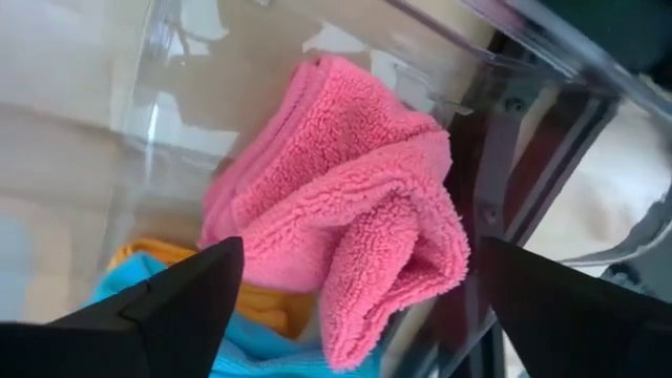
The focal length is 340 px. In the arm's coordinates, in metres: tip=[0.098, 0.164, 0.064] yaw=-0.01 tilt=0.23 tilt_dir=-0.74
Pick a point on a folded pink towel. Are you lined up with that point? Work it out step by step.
Folded pink towel: pixel (347, 242)
Spot straight below the gripper: (356, 222)
Error right in the image ≈ -0.003 m
Error up in the image ≈ -0.010 m
Image right, in the arm's axes = (cos(yaw), sin(yaw)) = (cos(-0.01), sin(-0.01)) = (1.000, -0.010)
Image up, in the arm's axes = (-sin(yaw), cos(yaw)) = (0.010, 1.000)
Move = error right × image right + error up × image up = -0.003 × (1.000, -0.010) + (-0.010) × (0.010, 1.000) = (-0.003, -0.010) m
New position = tip + move = (0.098, 0.164) + (-0.003, -0.010) = (0.095, 0.154) m
Length of the move = √((-0.003)² + (-0.010)²) = 0.010 m
Lined up (within 0.02 m)? 0.010 < 0.02, so yes
